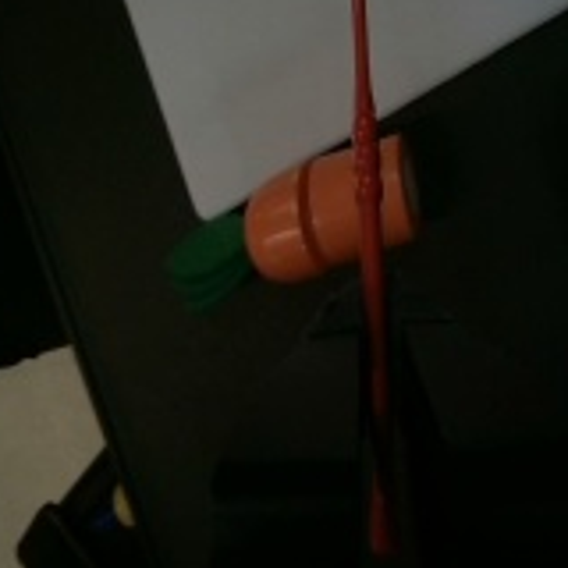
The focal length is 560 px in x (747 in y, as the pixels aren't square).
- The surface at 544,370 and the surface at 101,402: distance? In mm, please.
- 248 millimetres
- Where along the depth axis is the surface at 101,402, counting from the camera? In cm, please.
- 34.3 centimetres
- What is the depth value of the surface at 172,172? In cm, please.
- 29.1 centimetres
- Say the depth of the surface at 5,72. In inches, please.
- 12.9 inches
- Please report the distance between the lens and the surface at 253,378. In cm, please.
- 29.5 centimetres
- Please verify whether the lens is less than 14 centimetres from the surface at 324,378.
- yes
